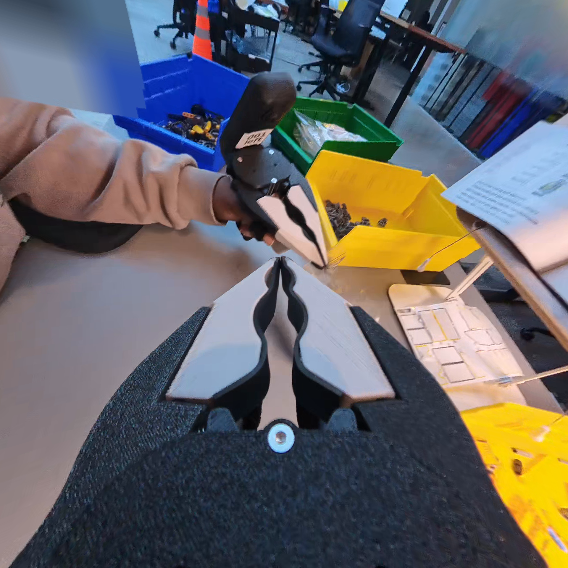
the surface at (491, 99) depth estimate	3.7 meters
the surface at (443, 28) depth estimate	4.3 meters
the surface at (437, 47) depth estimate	2.4 meters
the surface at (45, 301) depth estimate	0.3 meters
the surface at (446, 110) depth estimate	4.4 meters
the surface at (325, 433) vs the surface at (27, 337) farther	the surface at (27, 337)
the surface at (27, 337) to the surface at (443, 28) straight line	6.9 meters
